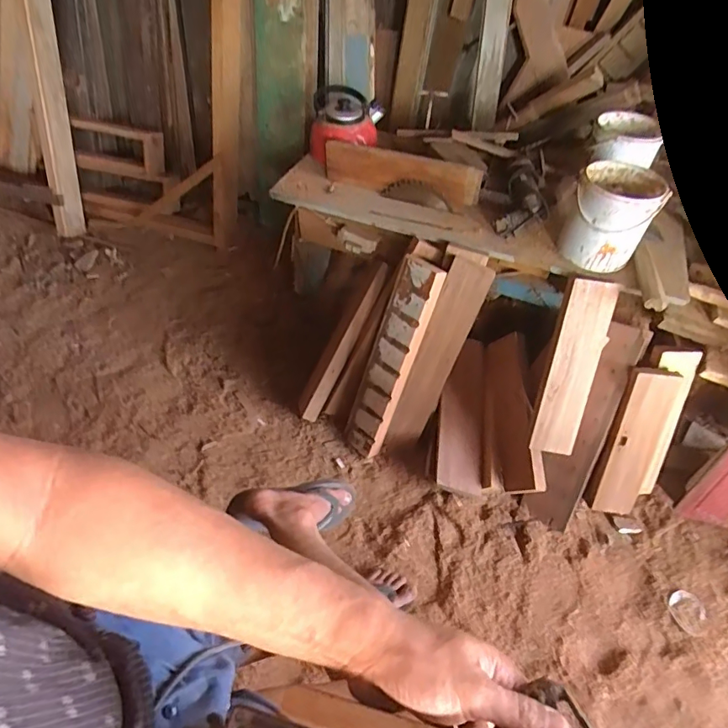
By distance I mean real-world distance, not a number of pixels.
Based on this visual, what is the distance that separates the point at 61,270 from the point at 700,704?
2381 mm

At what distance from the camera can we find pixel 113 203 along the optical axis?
1900 mm

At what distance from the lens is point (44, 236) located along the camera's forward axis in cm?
200.9

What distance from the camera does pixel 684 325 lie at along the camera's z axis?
1.207 m

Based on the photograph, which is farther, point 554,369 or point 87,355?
point 87,355

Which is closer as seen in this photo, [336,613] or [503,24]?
[336,613]

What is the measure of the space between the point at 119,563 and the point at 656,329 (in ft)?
4.394

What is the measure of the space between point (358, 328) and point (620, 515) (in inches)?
35.58

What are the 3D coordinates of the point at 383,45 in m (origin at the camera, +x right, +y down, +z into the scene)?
(0.073, -1.174, 1.762)

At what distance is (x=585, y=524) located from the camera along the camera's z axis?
1.316 meters

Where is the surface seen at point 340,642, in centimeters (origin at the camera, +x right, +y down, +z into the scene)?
(-1.6, 18.2, 31.2)

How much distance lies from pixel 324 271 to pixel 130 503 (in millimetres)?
1357

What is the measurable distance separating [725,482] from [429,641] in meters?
1.322

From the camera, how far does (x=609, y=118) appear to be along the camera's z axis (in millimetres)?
1293

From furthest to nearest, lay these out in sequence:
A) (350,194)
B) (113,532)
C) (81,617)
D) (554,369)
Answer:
(350,194)
(554,369)
(81,617)
(113,532)

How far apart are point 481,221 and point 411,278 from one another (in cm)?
27.6

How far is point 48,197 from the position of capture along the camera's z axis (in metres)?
1.814

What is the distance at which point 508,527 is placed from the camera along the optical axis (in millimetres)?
1281

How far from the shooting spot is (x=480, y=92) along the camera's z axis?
1.534m

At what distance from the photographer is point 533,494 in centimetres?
130.2

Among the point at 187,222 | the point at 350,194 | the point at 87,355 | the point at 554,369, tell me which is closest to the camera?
the point at 554,369

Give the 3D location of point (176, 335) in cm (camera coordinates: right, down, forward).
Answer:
(-64.8, -9.7, 164.7)

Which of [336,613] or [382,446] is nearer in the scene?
[336,613]
